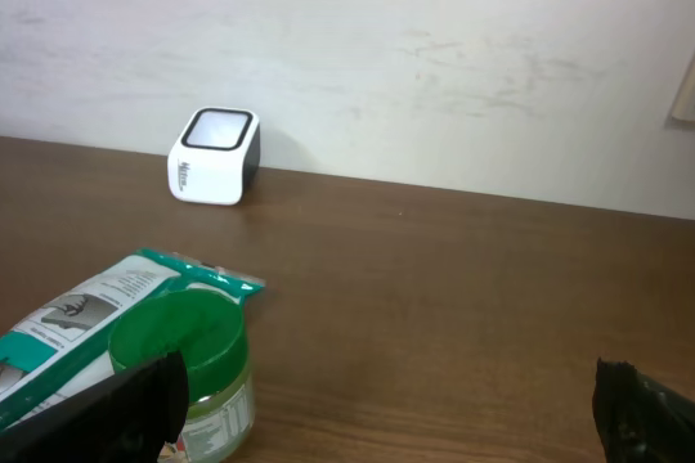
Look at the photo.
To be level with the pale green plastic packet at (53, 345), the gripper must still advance 14.9 cm.
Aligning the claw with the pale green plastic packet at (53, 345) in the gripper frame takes 22.2 cm left and 11.6 cm down.
